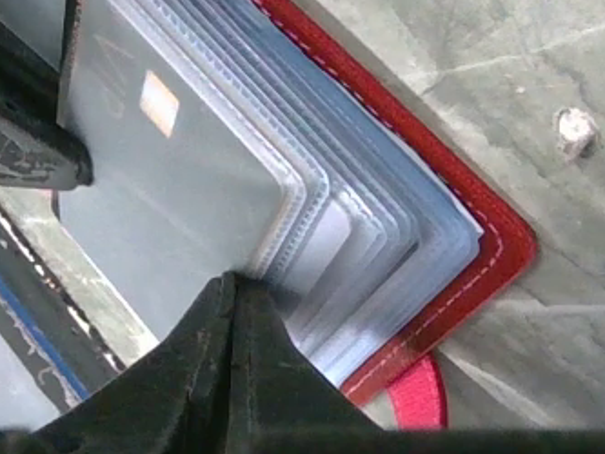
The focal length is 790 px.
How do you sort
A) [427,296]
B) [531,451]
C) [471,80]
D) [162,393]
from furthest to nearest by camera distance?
[427,296] → [471,80] → [162,393] → [531,451]

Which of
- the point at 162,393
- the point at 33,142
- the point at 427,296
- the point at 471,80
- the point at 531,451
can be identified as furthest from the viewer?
the point at 33,142

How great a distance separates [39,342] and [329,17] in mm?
273

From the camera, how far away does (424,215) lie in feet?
0.40

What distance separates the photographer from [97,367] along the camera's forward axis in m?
0.32

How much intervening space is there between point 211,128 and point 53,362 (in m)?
0.26

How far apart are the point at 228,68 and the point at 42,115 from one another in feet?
0.17

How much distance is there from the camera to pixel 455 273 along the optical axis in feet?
0.42

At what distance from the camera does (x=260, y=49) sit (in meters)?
0.12

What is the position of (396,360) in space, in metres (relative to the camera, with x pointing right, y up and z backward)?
(0.017, -0.025, -0.149)

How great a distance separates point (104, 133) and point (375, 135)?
5.8 centimetres

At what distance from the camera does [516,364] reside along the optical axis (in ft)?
0.45

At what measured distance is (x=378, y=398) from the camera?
6.35 inches

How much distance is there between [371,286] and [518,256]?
0.02 metres

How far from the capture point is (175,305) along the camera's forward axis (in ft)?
0.56

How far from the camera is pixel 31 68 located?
15.2 centimetres

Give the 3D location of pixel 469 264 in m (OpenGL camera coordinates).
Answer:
(0.026, -0.006, -0.127)

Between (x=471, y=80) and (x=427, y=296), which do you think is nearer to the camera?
(x=471, y=80)

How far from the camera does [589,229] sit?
110 millimetres

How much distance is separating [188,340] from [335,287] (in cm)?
3.4

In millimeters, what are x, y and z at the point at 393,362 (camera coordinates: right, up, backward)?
(17, -25, -149)

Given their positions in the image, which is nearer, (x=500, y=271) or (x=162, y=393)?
(x=162, y=393)
